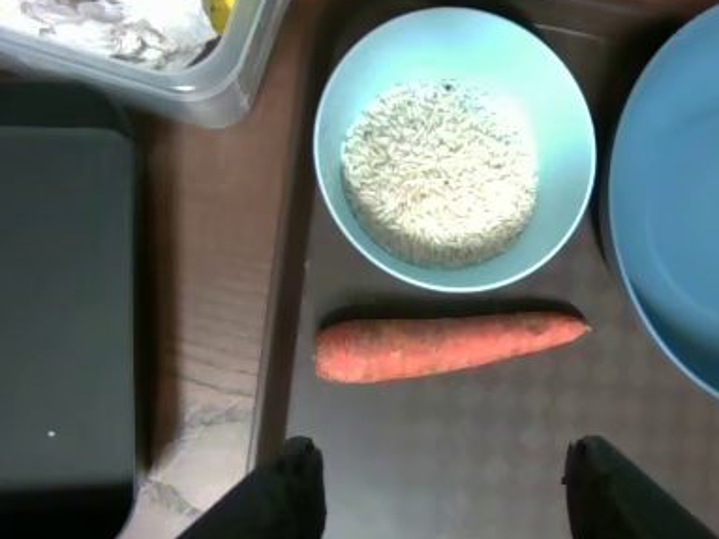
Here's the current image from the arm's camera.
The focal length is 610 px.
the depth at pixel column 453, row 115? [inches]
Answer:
approximately 11.3 inches
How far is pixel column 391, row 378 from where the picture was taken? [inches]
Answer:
approximately 10.8 inches
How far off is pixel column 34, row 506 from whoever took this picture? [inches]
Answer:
approximately 11.3 inches
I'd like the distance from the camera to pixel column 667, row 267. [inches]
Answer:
approximately 11.8 inches
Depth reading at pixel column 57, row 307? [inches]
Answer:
approximately 11.4 inches
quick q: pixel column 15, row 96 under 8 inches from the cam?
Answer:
no
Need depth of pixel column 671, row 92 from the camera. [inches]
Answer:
approximately 11.3 inches
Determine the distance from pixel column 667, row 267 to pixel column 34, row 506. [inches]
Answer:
approximately 12.5 inches
